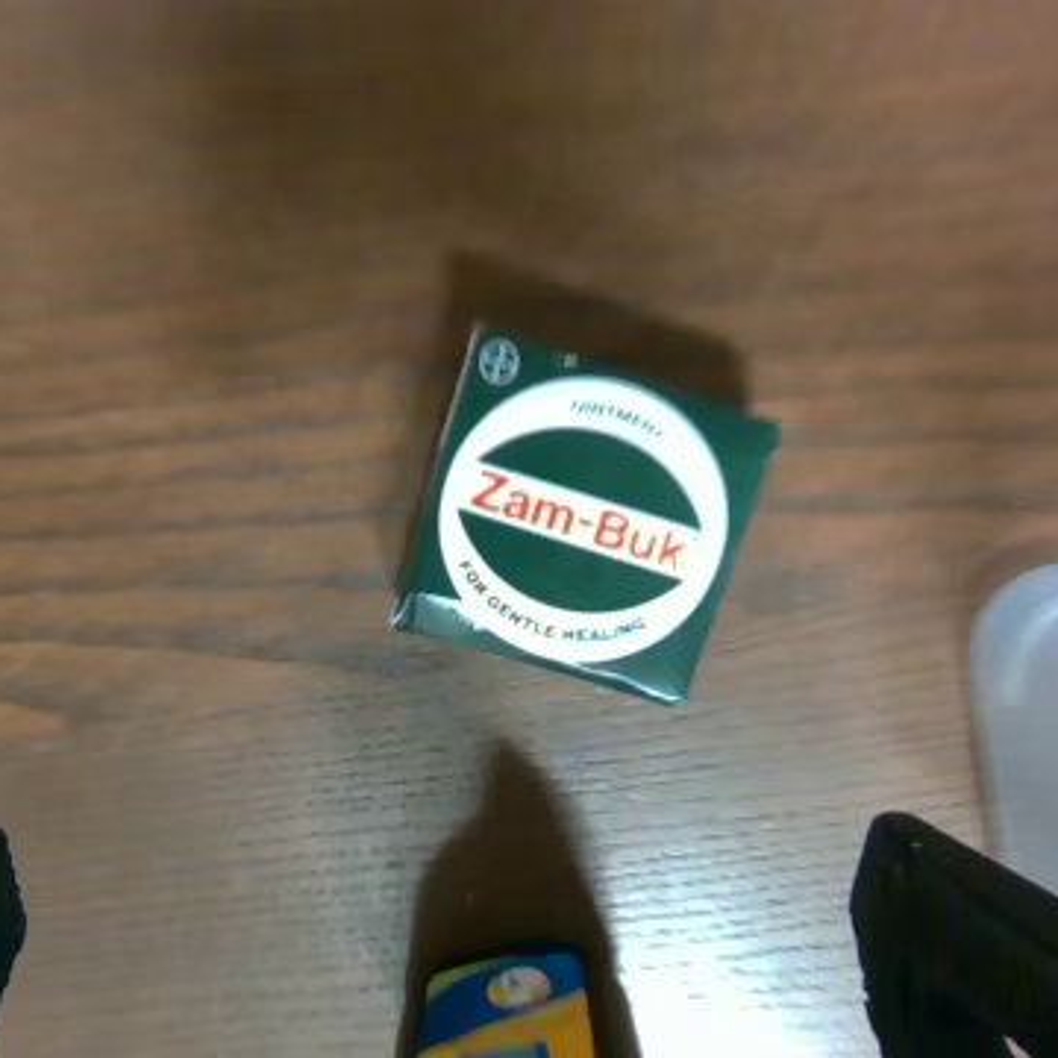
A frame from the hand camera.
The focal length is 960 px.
### Measured side to side, is the small green box located at (598, 471) larger than 14cm? (yes/no)
No.

### Where along the depth axis is the small green box located at (598, 471), counting from the camera? Round it.
19cm from the camera.

